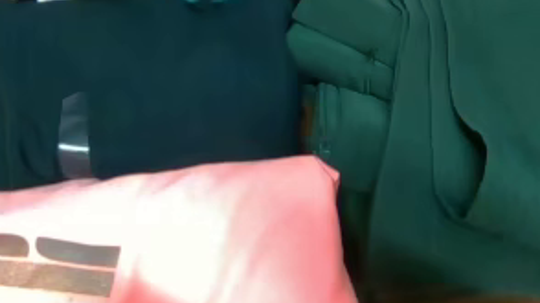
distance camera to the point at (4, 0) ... 0.265 m
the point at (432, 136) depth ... 0.202 m
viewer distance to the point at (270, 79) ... 0.236 m
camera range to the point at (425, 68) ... 0.215 m
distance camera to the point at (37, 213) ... 0.179 m
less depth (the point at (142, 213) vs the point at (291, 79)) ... the point at (142, 213)
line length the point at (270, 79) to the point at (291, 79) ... 0.008 m
